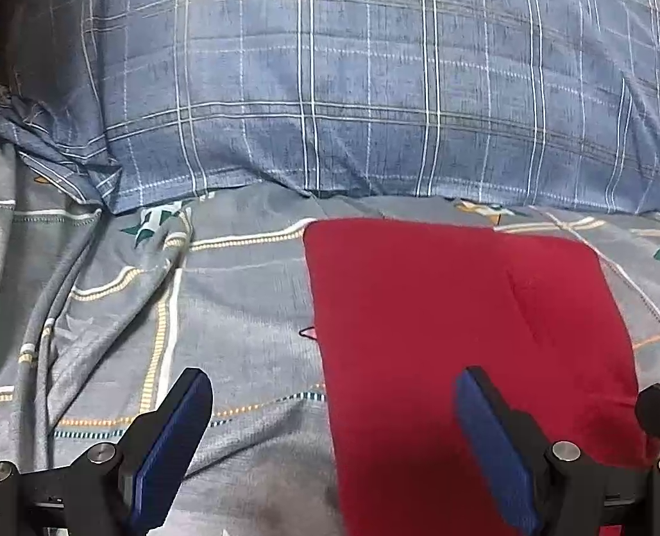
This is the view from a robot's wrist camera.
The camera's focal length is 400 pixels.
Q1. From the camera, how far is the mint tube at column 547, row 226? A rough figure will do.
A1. There isn't a mint tube in this view.

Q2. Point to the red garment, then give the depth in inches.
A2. column 455, row 317, 9 in

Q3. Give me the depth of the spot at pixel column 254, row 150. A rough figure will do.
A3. 18 in.

